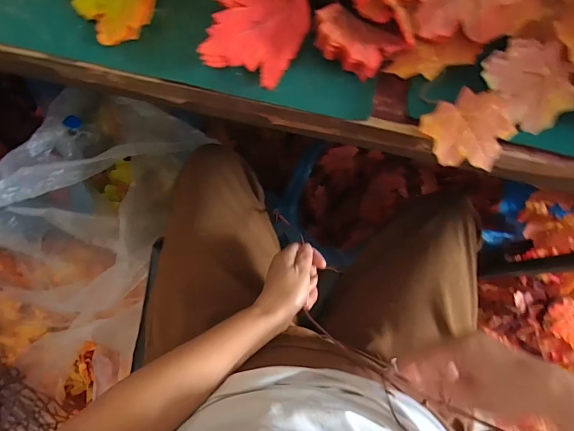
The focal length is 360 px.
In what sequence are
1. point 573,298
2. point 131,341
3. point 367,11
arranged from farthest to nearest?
point 573,298, point 131,341, point 367,11

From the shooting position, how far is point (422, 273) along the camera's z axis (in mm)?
510

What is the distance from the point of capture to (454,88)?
0.335m

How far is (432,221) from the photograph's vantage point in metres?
0.552

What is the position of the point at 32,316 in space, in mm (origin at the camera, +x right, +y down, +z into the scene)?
(-522, 207, 680)

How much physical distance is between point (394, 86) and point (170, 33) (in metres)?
0.213

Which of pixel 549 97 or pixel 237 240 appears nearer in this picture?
pixel 549 97

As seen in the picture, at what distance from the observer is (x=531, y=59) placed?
0.325 meters

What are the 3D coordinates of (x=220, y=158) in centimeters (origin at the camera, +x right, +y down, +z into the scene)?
(-10.4, -8.6, 54.8)

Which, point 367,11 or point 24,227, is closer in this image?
point 367,11

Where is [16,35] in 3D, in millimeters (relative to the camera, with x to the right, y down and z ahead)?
(-250, -165, 321)

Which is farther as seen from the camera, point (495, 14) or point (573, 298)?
point (573, 298)

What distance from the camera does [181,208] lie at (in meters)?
0.514

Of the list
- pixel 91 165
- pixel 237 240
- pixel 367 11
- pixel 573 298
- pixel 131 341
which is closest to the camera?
pixel 367 11

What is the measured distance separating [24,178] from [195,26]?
427 millimetres

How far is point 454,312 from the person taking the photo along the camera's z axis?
49.9cm

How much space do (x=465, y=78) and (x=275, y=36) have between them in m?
0.171

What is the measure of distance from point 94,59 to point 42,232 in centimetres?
41.3

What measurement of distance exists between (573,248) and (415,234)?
48.2cm

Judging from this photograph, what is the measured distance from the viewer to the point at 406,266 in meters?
0.511

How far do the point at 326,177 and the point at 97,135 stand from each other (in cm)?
47.7

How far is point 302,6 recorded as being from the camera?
327mm

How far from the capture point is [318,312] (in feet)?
1.834
